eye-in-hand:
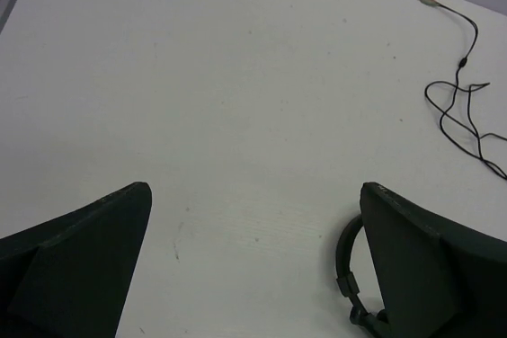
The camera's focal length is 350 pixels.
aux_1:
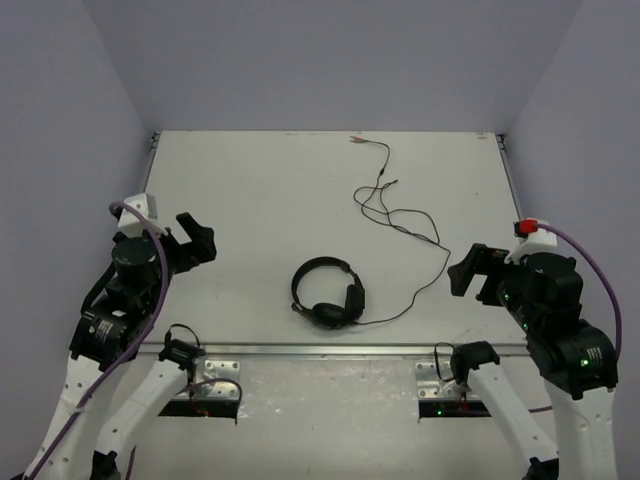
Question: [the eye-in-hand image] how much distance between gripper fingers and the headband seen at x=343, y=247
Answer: 313 mm

